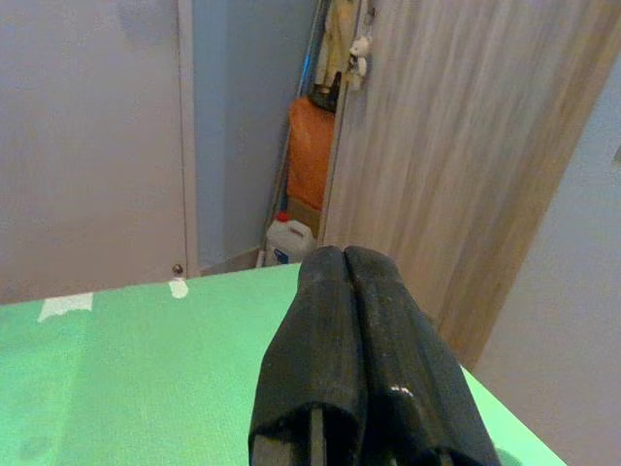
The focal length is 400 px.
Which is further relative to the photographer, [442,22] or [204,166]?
[204,166]

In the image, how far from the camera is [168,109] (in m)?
0.90

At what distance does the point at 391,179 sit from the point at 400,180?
2.2cm

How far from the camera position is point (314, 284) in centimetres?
7.6

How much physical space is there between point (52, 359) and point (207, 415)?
151 millimetres

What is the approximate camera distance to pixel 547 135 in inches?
25.63

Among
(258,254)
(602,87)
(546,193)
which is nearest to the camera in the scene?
(602,87)

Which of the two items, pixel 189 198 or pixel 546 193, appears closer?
pixel 546 193

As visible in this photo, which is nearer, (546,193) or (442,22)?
(546,193)

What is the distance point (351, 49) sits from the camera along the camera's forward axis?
0.84 meters

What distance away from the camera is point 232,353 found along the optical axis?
377mm

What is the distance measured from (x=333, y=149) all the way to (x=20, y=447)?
0.82 metres

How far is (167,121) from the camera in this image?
91.1 centimetres

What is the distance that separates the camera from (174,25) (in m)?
0.84

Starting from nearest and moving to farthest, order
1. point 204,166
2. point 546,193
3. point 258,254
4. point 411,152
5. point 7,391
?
point 7,391
point 546,193
point 411,152
point 204,166
point 258,254

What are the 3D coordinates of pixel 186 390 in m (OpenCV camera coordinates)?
(-0.108, 0.133, 0.332)

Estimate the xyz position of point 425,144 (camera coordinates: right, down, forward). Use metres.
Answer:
(0.231, -0.185, 0.816)

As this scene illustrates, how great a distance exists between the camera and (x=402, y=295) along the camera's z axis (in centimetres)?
7.2

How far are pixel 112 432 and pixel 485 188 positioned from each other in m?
0.71

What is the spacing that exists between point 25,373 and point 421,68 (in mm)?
778

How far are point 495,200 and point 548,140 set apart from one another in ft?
0.49

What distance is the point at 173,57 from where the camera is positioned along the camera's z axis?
0.87 m

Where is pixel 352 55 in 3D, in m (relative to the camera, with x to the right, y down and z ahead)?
(0.084, -0.385, 0.851)
